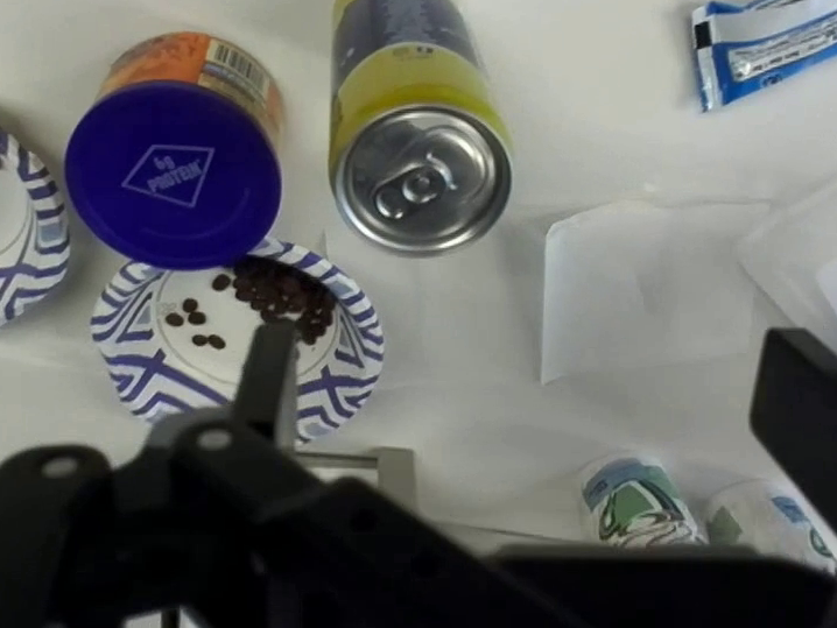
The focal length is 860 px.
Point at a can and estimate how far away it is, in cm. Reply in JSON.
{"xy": [421, 140], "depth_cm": 24.8}
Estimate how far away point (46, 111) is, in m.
0.399
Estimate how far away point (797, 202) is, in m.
0.435
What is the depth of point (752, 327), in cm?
48.4
